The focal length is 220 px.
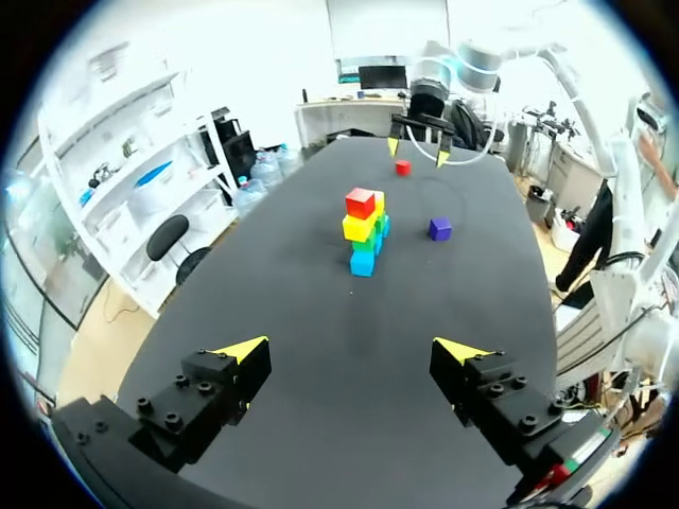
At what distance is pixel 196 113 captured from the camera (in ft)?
4.341

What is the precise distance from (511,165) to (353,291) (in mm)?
3032

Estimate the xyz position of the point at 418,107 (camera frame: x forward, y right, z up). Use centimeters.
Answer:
(35.9, 13.9, 30.6)

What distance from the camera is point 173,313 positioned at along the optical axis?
0.330 meters

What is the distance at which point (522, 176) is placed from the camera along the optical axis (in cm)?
201.3

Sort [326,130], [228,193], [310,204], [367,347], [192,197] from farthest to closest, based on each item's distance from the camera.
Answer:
[326,130] > [228,193] > [192,197] > [310,204] > [367,347]

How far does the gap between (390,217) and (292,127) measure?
2815mm

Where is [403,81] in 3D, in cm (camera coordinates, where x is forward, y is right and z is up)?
(216.4, 70.4, 232.6)

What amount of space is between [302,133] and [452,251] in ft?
9.999

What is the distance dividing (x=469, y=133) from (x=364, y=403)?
4.749 feet

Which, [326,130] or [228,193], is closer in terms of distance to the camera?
[228,193]

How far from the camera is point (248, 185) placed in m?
1.443

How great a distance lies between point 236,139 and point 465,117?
1.726m

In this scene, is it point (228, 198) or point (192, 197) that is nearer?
point (192, 197)

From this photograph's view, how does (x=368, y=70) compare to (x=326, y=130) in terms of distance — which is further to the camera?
(x=326, y=130)

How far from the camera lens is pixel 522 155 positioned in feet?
6.060

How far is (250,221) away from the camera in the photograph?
19.56 inches

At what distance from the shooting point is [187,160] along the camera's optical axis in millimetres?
1454

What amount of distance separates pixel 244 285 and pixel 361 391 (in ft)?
0.863

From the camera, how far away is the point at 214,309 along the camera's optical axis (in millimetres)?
333

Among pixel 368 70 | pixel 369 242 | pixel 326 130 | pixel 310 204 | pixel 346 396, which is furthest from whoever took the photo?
pixel 326 130

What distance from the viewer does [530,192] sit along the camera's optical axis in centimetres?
137.9

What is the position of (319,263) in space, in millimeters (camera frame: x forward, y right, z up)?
(382, -51, -7)
